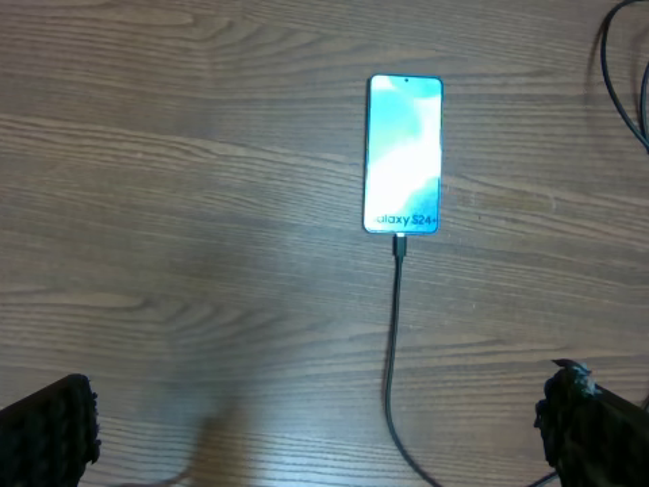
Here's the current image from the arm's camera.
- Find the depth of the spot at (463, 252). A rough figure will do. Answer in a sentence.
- I'd estimate 18 in.
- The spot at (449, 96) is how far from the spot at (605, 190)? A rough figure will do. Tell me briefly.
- Approximately 8 in.
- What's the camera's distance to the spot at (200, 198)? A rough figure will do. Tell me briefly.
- 17 in, roughly.
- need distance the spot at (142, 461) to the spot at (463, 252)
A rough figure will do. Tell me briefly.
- Somewhere around 15 in.
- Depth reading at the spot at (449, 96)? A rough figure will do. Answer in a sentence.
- The depth is 18 in.
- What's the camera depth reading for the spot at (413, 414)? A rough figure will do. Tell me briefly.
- Estimated at 18 in.
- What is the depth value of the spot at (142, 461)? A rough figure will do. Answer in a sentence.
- That's 17 in.
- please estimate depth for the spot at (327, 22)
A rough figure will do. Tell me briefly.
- About 17 in.
